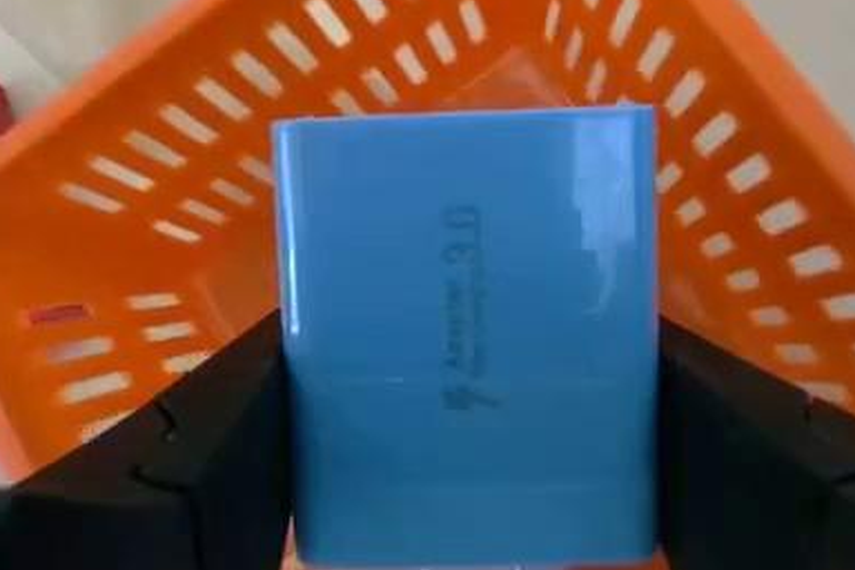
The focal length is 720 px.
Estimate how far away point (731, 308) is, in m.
0.130
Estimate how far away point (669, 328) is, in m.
0.097
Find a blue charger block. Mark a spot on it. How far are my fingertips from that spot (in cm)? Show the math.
Where the fingertips would meet: at (471, 343), depth ≈ 10.9 cm
Blue charger block: at (470, 219), depth ≈ 7.7 cm
Ahead = object depth − fingertip depth = 7.7 − 10.9 = -3.2 cm
Right of the fingertips ≈ -0.3 cm
Down from the fingertips ≈ -1.9 cm
Straight-line distance = √(ahead² + right² + down²) = √((-3.2)² + (-0.3)² + (-1.9)²) = 3.7 cm
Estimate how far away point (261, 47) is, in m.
0.114
